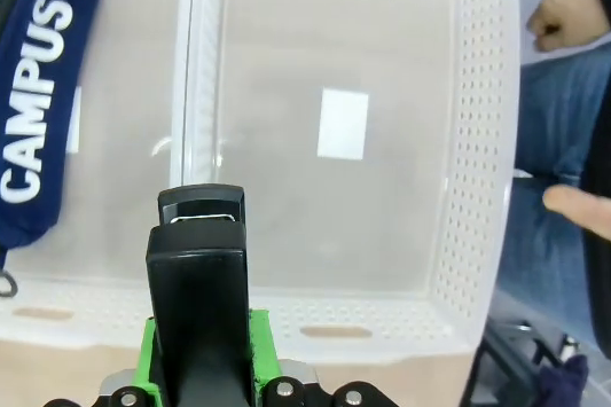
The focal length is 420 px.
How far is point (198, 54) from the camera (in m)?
0.283
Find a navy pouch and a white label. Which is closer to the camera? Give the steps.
Navy pouch: at (40, 0), depth ≈ 22.8 cm
White label: at (344, 115), depth ≈ 29.6 cm
Compare the depths: 22.8 < 29.6
Closer: navy pouch
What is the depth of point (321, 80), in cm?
28.9
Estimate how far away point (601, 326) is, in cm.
32.5
